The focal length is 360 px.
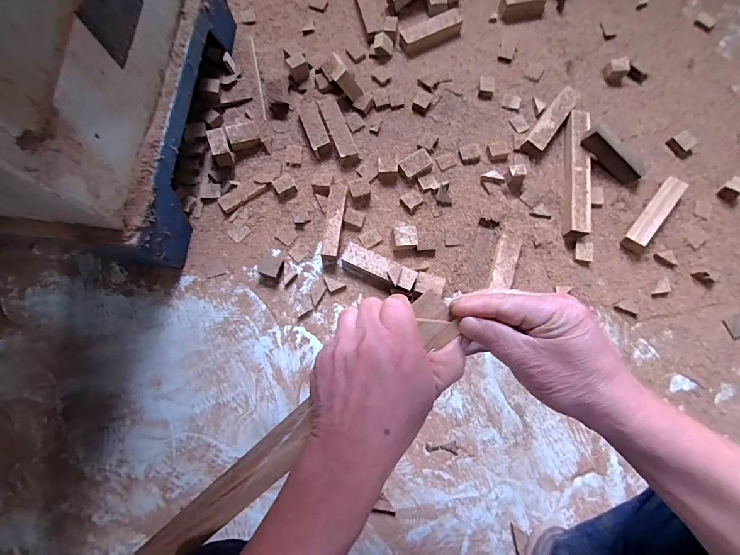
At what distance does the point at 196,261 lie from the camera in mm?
637

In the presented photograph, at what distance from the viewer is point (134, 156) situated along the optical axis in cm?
50.5

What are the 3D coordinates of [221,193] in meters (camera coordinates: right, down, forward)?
(-0.273, -0.155, 0.657)

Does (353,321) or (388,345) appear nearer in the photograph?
(388,345)

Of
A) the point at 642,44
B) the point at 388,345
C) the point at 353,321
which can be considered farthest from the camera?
the point at 642,44

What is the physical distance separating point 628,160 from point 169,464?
3.146ft

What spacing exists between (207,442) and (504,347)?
533 mm

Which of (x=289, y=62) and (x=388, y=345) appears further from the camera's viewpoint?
(x=289, y=62)

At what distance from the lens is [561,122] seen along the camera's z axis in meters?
0.703

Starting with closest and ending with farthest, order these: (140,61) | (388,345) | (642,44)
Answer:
(388,345) → (140,61) → (642,44)

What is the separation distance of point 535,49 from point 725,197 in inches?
19.09

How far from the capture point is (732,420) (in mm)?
607

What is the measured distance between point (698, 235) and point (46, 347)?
1176 millimetres

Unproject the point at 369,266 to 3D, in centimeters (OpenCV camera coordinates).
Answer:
(-0.2, -1.9, 62.2)

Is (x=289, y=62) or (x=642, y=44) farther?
(x=642, y=44)

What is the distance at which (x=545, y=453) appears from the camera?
58.7cm

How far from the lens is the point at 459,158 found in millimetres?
691

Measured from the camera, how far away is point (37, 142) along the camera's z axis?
0.358m

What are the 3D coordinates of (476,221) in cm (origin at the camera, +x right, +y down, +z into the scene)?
(19.9, -10.6, 66.9)

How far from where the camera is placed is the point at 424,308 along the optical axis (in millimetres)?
279

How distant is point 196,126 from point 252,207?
19.3cm

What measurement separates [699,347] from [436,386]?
66.3 cm

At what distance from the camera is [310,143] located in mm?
676
